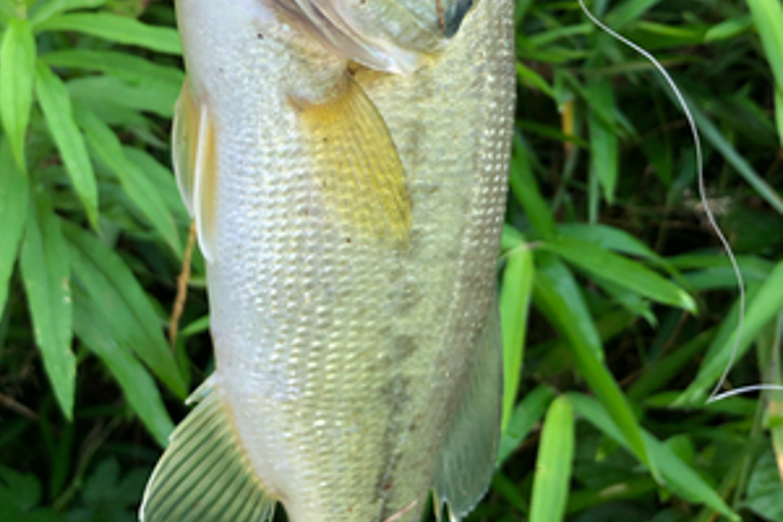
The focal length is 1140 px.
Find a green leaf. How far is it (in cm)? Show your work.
Location: (50, 296)
Edge pixels: (37, 194), (66, 416)
Span in the image = sqrt((66 - 37)^2 + (416 - 194)^2) = 224 px
Physical span ≈ 5.5 cm
Depth = focal length * physical span / span in the image = 1140 * 5.5 / 224 = 28.0 cm
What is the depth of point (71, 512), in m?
0.385
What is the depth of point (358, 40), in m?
0.214
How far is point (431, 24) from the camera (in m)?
0.214
